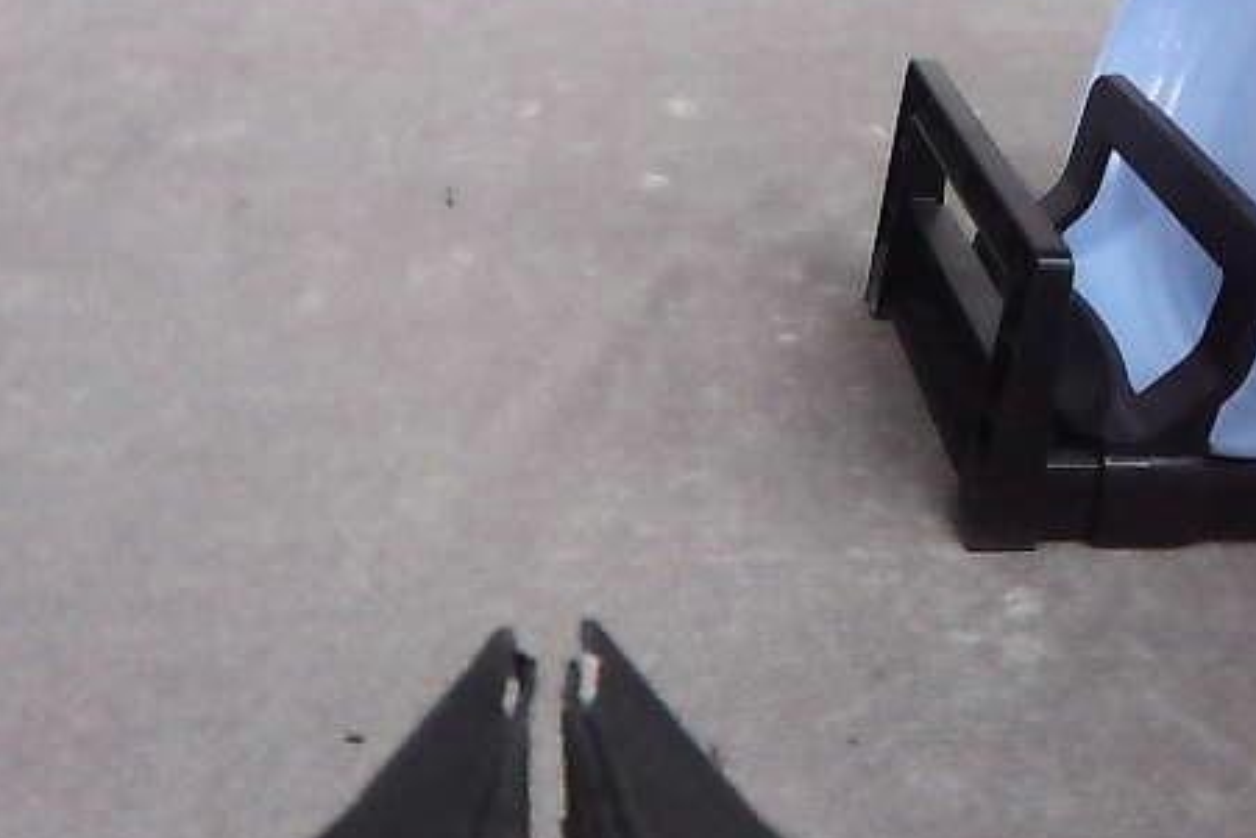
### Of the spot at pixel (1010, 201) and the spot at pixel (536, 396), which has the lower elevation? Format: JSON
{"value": "spot at pixel (536, 396)"}

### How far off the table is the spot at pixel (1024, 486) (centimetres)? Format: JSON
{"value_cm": 1.8}

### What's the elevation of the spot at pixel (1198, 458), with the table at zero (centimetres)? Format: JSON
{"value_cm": 2.3}

